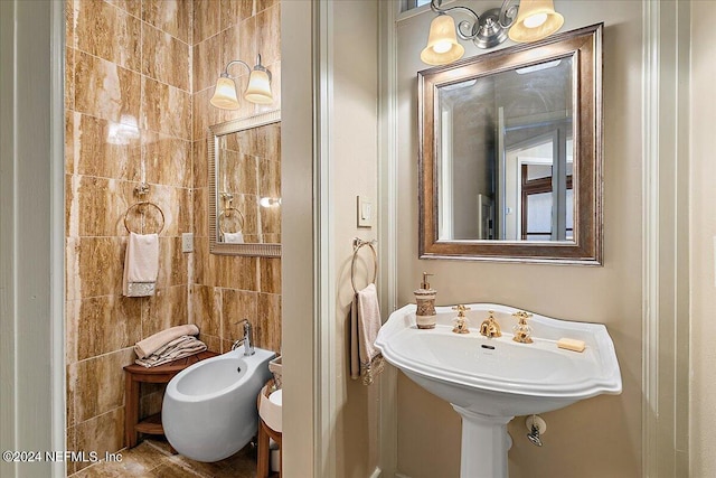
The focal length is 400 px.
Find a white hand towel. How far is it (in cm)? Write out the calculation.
Position in the image: (365, 336)
Opposite edges: (365, 384), (368, 284)
Apparent size = sqrt((368 - 365)^2 + (384 - 284)^2) = 100 px
Actual size ≈ 31.6 cm
Depth = focal length * actual size / apparent size = 400 * 31.6 / 100 = 126.4 cm
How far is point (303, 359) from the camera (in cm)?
119.8
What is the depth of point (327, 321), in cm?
119.5
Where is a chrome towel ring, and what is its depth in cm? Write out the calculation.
Position in the image: (352, 262)
Opposite edges: (357, 292), (366, 241)
Apparent size = sqrt((366 - 357)^2 + (292 - 241)^2) = 52 px
Actual size ≈ 17.3 cm
Depth = focal length * actual size / apparent size = 400 * 17.3 / 52 = 133.1 cm
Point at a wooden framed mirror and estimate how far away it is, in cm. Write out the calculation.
Position in the image: (514, 153)
Opposite edges: (487, 259), (545, 39)
Apparent size = sqrt((545 - 487)^2 + (259 - 39)^2) = 228 px
Actual size ≈ 71.5 cm
Depth = focal length * actual size / apparent size = 400 * 71.5 / 228 = 125.4 cm
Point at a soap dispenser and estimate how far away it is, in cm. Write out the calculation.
Position in the image: (425, 305)
Opposite edges: (425, 272), (425, 328)
Apparent size = 328 - 272 = 56 px
Actual size ≈ 17.8 cm
Depth = focal length * actual size / apparent size = 400 * 17.8 / 56 = 127.1 cm
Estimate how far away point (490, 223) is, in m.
1.318
